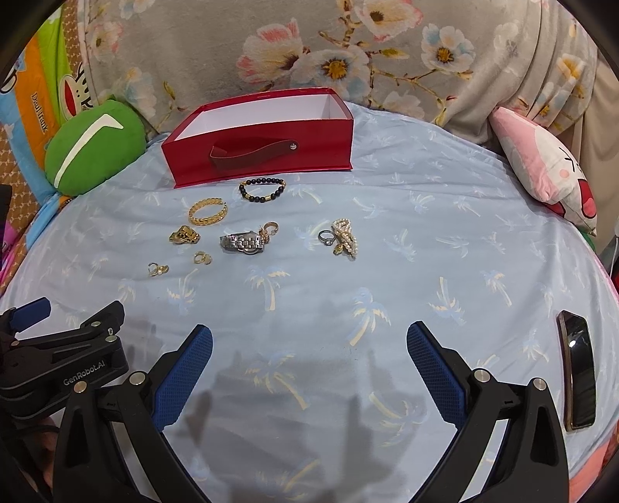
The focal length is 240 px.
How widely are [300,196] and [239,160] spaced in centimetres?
10.9

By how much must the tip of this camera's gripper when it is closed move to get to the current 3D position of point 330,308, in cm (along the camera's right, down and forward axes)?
(1.7, 0.6, 8.1)

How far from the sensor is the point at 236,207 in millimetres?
319

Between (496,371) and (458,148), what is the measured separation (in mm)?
565

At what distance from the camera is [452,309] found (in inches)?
8.03

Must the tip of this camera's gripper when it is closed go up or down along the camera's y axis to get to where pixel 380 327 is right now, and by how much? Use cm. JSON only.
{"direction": "down", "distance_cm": 2.1}

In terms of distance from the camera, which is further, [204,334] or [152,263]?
[152,263]

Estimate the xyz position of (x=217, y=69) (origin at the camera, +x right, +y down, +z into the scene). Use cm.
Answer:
(-25.2, -51.4, 45.8)

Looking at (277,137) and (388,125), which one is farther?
(388,125)

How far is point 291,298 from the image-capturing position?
0.218m

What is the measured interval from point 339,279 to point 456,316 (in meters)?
0.125

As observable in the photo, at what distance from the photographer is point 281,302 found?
215mm

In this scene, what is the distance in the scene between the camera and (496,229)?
0.968ft

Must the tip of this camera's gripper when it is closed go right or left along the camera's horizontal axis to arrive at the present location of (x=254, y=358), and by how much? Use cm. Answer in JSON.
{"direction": "left", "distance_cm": 4.6}

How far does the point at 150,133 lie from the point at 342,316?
81.4 centimetres

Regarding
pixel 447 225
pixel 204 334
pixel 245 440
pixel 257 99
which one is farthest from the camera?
pixel 257 99

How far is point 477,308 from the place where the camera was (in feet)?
0.665

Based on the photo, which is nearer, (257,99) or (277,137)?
(277,137)

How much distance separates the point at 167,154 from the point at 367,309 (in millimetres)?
391

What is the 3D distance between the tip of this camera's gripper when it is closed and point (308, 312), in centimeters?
7.8

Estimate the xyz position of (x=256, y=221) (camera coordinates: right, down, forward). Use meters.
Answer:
(-0.069, -0.048, 0.295)

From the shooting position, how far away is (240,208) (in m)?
0.317

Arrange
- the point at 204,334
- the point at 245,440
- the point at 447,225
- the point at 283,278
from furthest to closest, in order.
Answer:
the point at 447,225, the point at 283,278, the point at 245,440, the point at 204,334

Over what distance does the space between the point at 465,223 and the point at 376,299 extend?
0.686 feet

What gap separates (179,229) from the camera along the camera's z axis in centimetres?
27.0

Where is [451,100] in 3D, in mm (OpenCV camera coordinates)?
(403, -459, 487)

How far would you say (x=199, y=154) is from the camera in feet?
1.096
